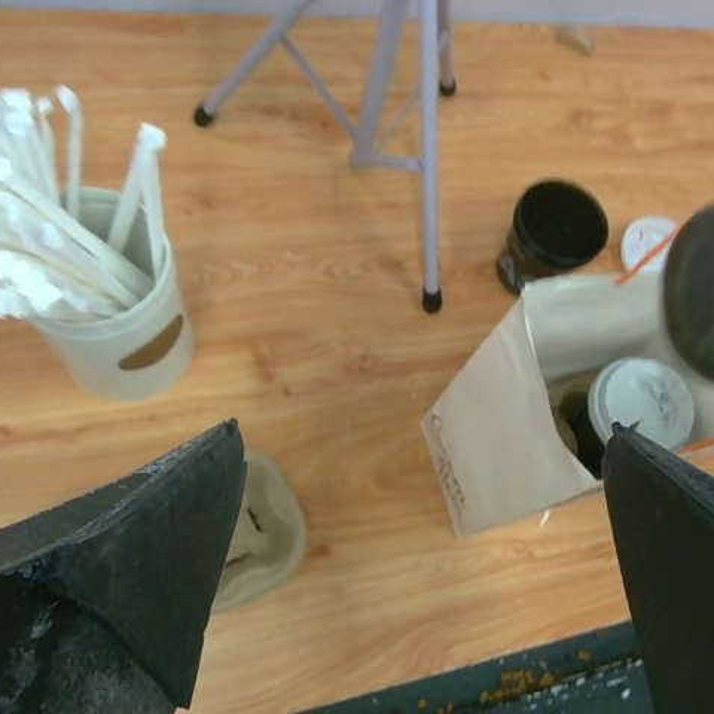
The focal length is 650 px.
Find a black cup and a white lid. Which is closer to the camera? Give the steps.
Black cup: at (560, 229), depth ≈ 61.9 cm
White lid: at (638, 393), depth ≈ 52.7 cm
Comparison: 52.7 < 61.9
Closer: white lid
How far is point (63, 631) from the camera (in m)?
0.07
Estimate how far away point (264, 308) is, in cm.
59.9
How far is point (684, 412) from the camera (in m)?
0.53
